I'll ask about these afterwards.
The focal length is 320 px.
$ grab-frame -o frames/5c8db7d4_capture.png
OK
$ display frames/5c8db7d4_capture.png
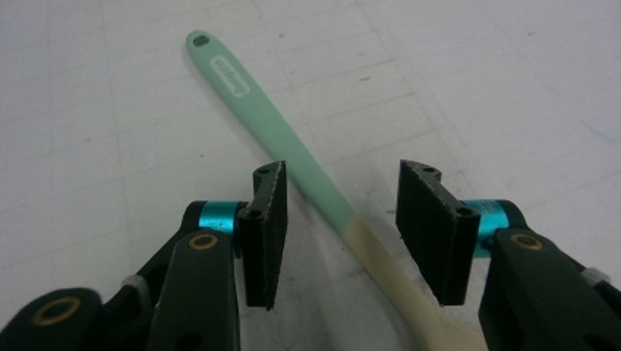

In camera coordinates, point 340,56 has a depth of 143 millimetres.
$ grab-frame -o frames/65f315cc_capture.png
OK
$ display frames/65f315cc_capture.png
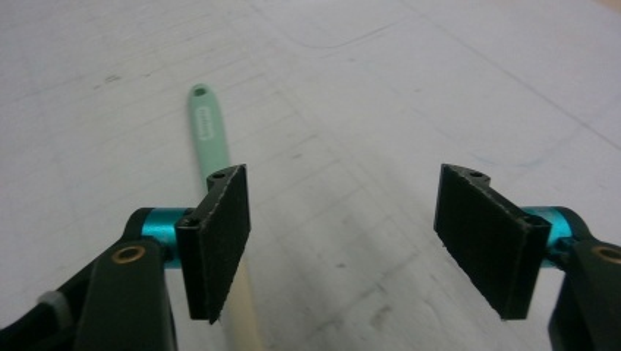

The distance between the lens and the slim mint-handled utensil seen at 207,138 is 166 millimetres.
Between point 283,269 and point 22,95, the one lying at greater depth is point 22,95.
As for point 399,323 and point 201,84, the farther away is point 201,84.
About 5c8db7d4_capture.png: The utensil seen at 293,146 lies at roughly 120 millimetres from the camera.
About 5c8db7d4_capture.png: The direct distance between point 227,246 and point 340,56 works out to 108 millimetres.
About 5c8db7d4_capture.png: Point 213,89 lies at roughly 135 millimetres from the camera.
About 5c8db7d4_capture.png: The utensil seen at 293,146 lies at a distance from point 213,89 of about 46 millimetres.
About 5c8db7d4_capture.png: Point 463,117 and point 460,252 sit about 81 millimetres from each other.
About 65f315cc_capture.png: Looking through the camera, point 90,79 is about 193 millimetres away.
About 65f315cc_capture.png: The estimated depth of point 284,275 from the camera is 133 millimetres.
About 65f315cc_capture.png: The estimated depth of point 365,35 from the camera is 223 millimetres.
